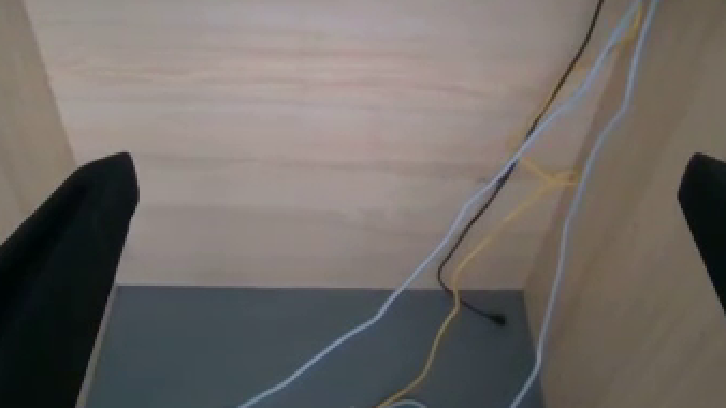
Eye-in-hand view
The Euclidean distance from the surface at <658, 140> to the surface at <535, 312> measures 19.8 inches.
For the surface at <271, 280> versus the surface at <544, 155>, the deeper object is the surface at <271, 280>.
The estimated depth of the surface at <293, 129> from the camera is 41.7 inches.
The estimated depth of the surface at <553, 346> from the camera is 47.1 inches.
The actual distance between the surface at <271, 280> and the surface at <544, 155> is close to 21.9 inches.
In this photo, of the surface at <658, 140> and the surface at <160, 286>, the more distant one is the surface at <160, 286>.
